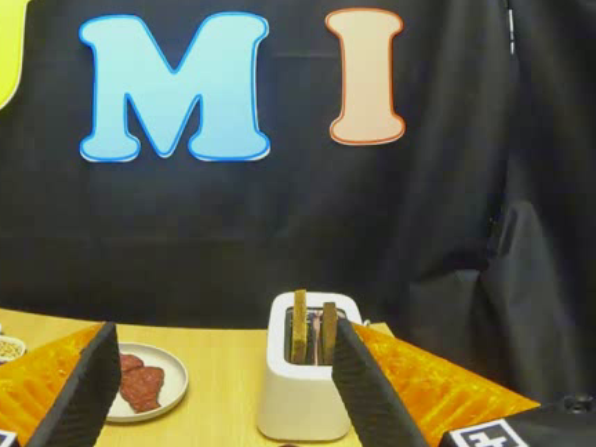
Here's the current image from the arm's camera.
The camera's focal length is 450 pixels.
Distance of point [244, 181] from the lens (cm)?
83.0 centimetres
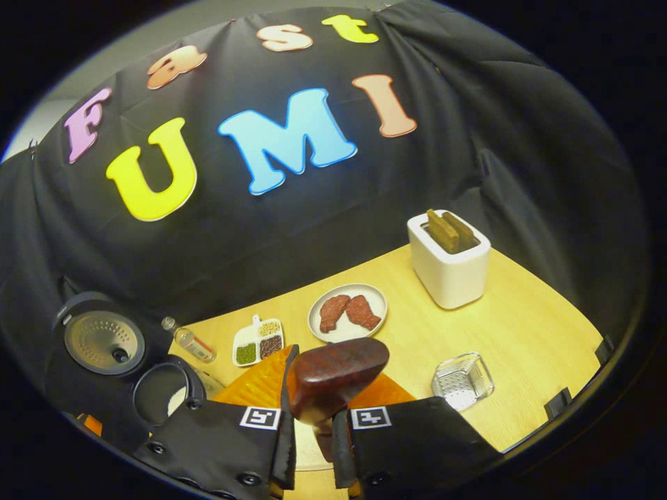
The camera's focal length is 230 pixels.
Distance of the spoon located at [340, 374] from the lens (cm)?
5.7 centimetres
